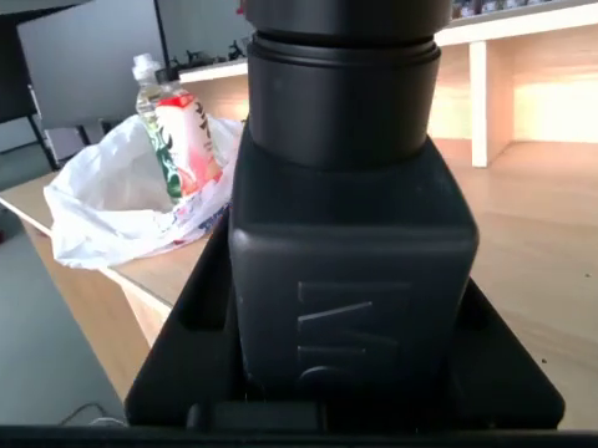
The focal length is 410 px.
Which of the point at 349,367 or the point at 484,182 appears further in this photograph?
the point at 484,182

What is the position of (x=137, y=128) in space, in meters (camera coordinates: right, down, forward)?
(-0.268, -0.159, 0.670)

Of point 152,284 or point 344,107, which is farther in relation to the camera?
point 152,284

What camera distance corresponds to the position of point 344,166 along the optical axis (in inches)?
2.63

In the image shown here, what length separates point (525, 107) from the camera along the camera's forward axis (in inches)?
22.52

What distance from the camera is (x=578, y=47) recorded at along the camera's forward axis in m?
0.503

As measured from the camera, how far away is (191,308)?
3.30 inches

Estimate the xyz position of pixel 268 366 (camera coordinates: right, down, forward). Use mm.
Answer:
(-5, 25, 71)

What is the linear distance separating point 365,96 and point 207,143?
1.741 feet

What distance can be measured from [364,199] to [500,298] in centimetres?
35.4

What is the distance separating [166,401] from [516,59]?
25.08 inches

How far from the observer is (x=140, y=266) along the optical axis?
0.520 metres

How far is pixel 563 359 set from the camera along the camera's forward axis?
299 millimetres

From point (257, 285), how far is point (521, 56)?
62.3 centimetres

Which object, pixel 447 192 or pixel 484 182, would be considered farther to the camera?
pixel 484 182

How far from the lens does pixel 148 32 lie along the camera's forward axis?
91.1cm

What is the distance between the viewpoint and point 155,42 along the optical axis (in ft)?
3.000
